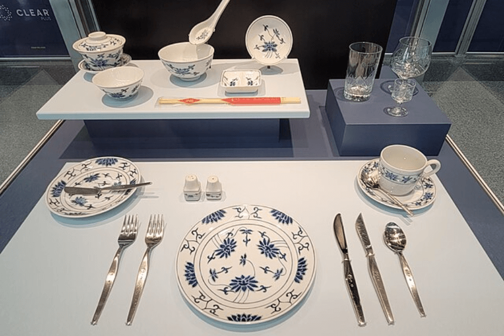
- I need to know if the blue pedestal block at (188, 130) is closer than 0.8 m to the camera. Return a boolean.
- false
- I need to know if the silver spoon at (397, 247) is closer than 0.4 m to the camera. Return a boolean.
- false
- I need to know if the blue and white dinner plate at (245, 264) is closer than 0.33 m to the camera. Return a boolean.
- false
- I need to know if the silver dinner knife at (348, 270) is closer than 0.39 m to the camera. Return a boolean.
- false
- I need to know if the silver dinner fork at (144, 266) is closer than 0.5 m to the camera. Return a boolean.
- false
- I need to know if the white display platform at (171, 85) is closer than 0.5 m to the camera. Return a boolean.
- false
